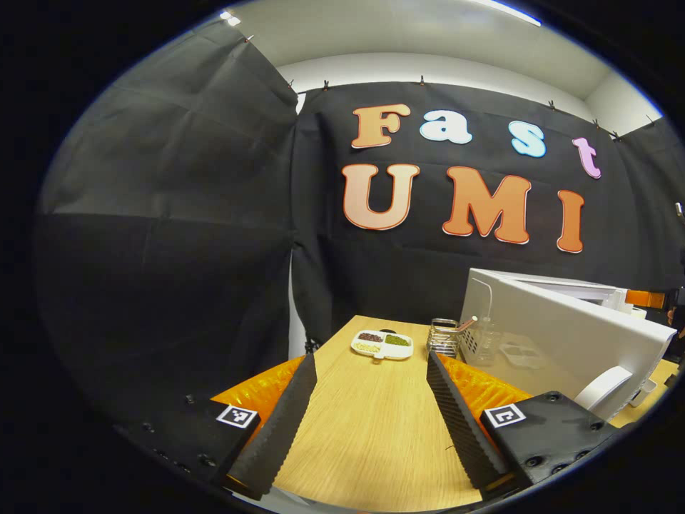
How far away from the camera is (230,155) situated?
0.640 meters

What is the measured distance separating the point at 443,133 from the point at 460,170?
23.3 cm

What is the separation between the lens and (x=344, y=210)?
96.2cm

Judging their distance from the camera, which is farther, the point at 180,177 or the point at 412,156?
the point at 412,156

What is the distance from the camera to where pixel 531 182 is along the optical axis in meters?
0.657

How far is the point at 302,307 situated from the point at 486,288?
0.849 meters

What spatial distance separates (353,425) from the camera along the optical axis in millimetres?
242

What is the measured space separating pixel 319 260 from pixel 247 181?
1.702 ft

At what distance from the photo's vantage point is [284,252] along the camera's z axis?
3.178ft

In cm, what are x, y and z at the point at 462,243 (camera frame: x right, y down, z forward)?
(45.9, -5.9, 78.7)

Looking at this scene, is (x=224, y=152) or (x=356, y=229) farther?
(x=356, y=229)

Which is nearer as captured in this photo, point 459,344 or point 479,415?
point 479,415

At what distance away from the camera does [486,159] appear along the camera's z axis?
0.738 meters

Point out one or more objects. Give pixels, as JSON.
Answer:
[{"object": "wire basket", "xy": [443, 335]}, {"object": "door", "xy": [568, 343]}]

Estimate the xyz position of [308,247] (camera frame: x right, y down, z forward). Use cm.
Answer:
(-15.7, -5.0, 104.4)

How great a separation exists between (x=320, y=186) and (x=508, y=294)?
3.058ft

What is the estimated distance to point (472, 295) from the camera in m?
0.517

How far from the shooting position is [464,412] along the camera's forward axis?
6.6cm
